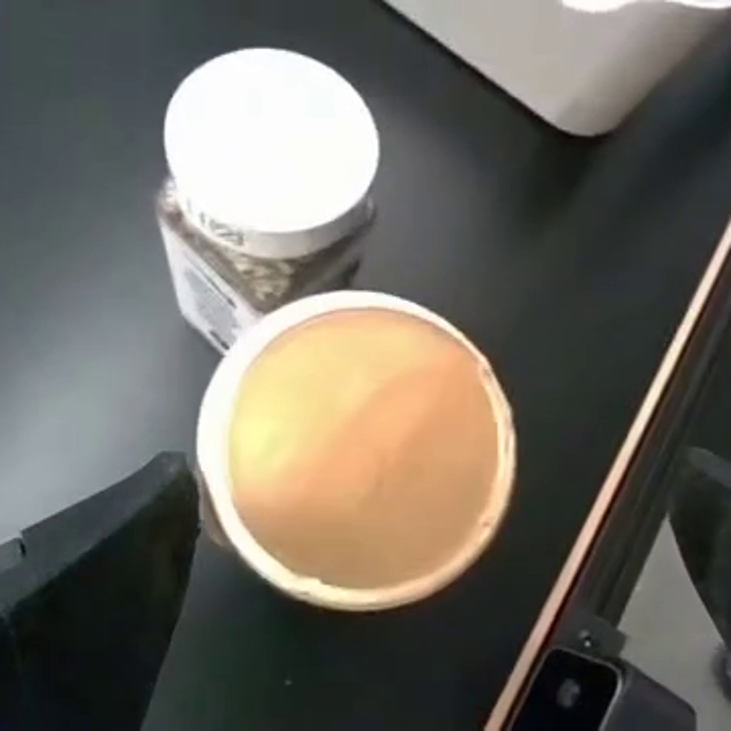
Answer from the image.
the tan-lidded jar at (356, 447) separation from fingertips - 2.0 cm
